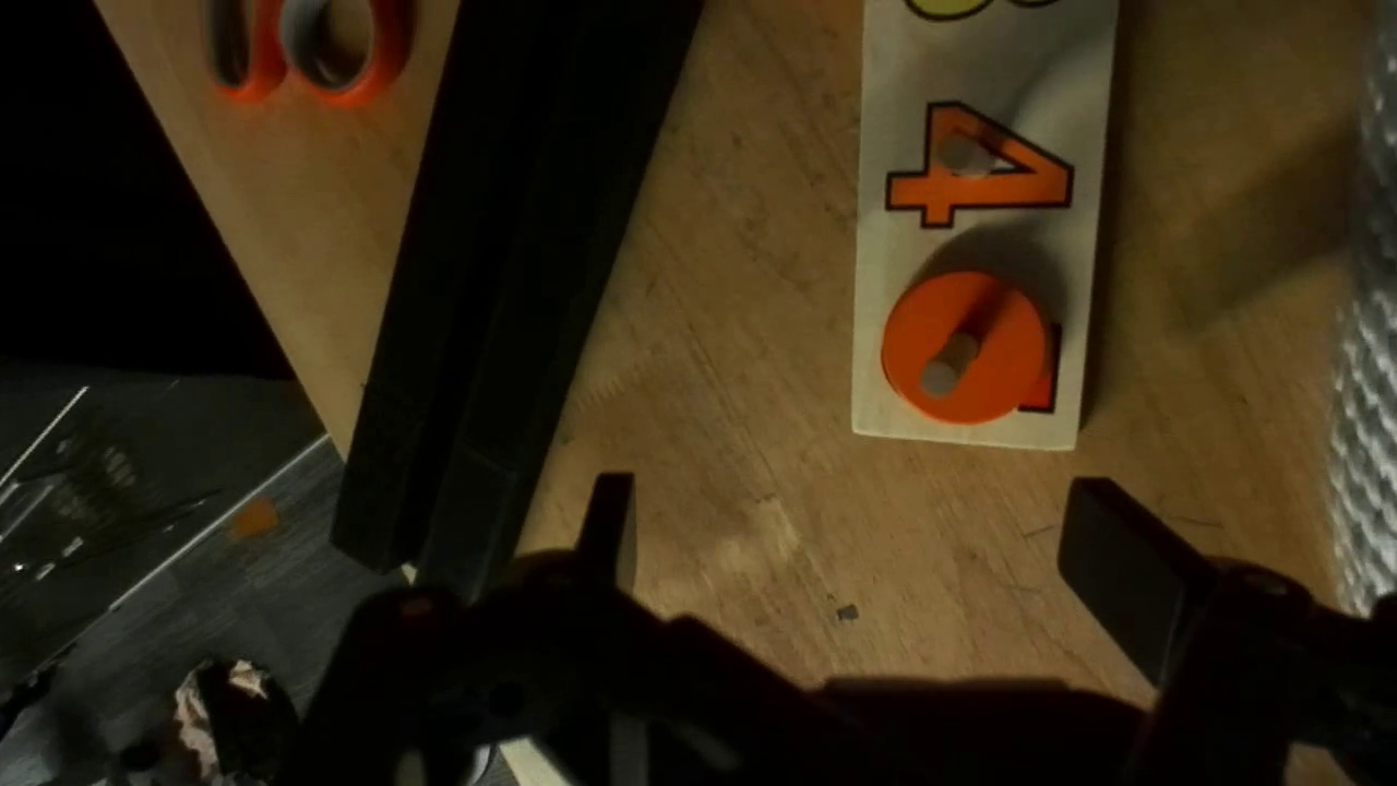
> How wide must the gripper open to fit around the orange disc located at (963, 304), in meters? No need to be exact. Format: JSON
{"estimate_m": 0.04}
